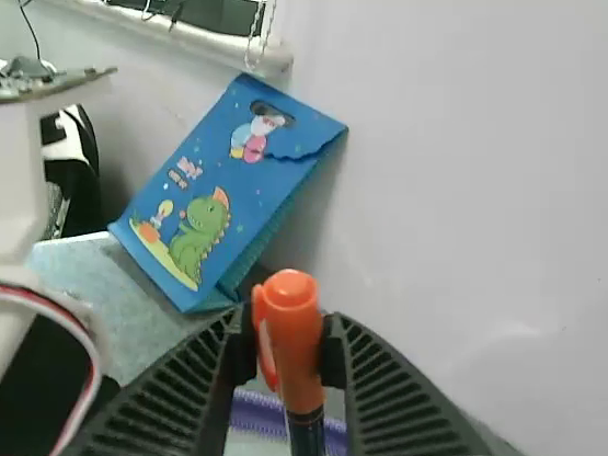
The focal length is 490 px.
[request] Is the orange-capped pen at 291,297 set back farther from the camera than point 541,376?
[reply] Nope.
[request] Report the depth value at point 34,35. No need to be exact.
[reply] Approximately 1138 mm.
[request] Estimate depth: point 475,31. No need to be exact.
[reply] Approximately 430 mm.
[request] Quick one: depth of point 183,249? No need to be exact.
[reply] Approximately 557 mm.
